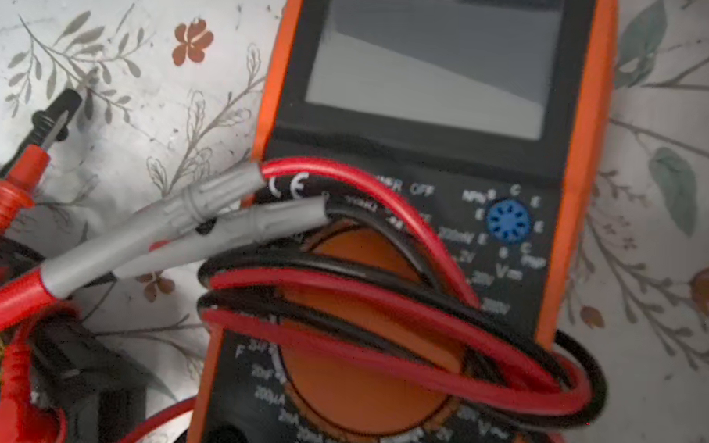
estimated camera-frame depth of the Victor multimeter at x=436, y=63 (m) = 0.131
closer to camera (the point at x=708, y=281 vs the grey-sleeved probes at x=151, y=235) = grey-sleeved probes at x=151, y=235
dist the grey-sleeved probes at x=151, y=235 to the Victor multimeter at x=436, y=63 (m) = 0.081
